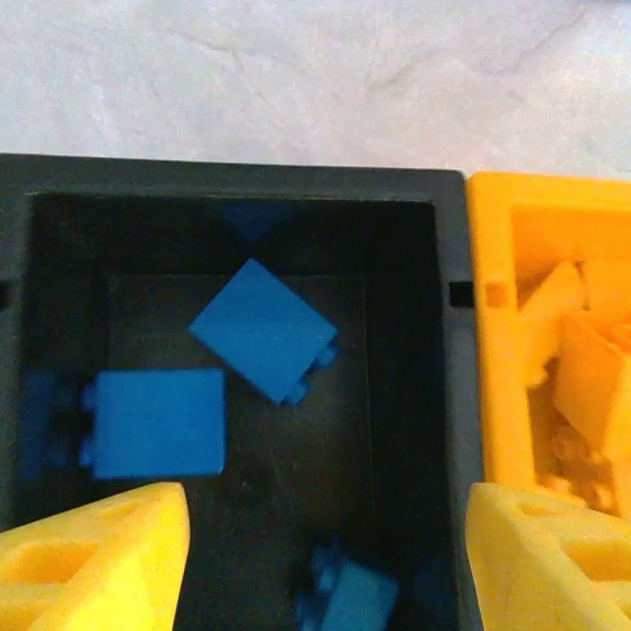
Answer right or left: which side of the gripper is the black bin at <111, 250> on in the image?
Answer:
Left.
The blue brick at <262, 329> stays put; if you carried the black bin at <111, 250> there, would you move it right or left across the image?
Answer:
Right.
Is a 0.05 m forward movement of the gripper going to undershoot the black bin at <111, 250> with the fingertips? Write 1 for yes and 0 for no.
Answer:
1
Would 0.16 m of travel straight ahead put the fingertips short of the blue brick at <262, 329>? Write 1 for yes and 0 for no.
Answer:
0
